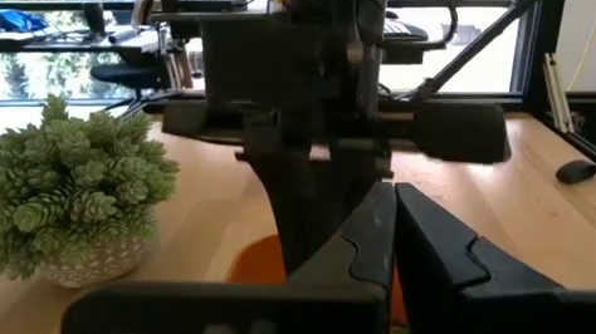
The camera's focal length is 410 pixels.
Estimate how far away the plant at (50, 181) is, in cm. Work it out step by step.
Actual size: about 10.6 cm
Opposite edges: (21, 129), (93, 256)
Size in pixels = sqrt((93 - 21)^2 + (256 - 129)^2) = 146 px
Depth = focal length * actual size / size in pixels = 410 * 10.6 / 146 = 29.8 cm
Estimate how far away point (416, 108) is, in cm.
19.2
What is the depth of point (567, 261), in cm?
36.2
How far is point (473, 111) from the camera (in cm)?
18.0
